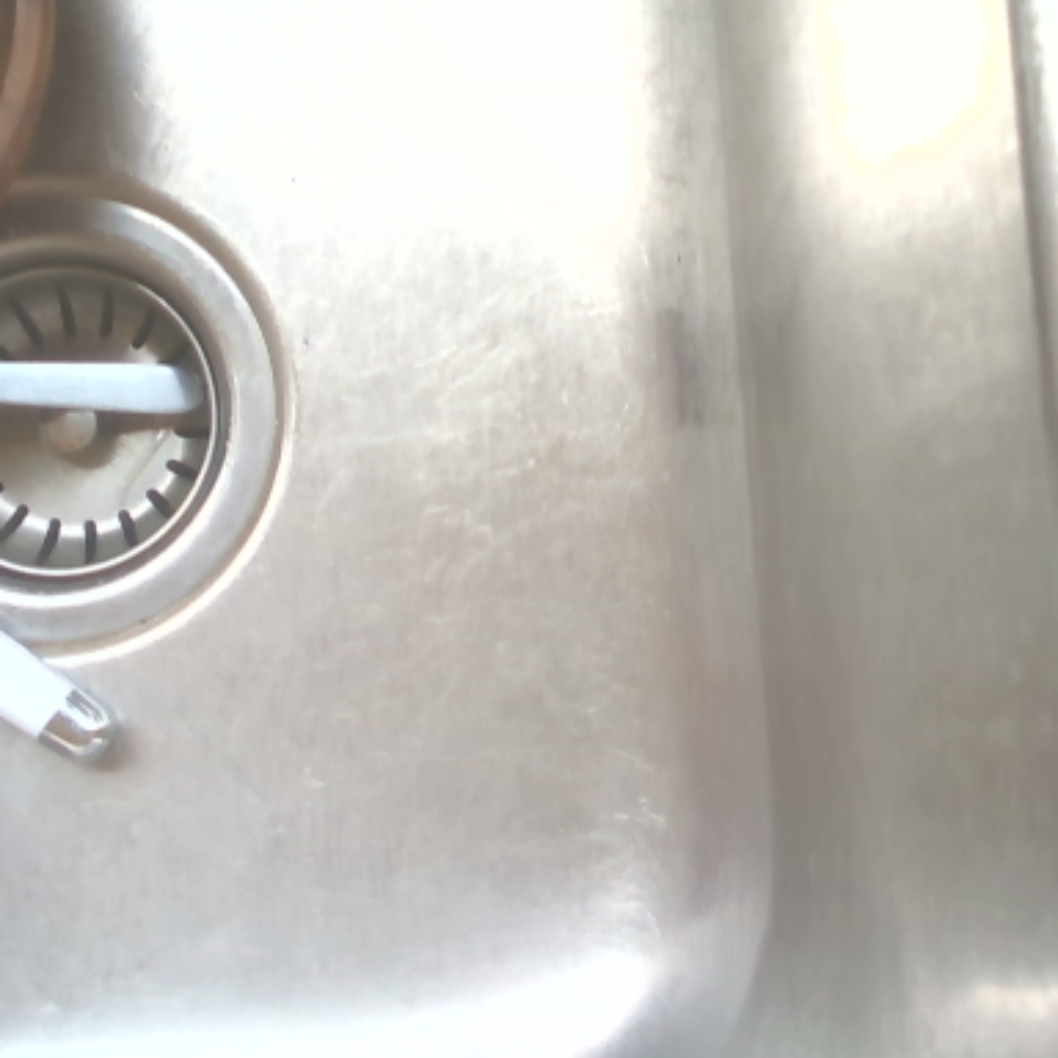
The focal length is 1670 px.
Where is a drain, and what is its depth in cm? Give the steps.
Position in the image: (53, 494)
Edges: (35, 272), (85, 573)
Apparent span = √((85 − 35)² + (573 − 272)²) = 305 px
Actual span ≈ 7.6 cm
Depth = focal length × actual span ÷ apparent span = 1670 × 7.6 ÷ 305 = 41.6 cm
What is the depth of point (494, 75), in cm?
41.0
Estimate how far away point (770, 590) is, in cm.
38.4
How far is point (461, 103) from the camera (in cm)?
41.0
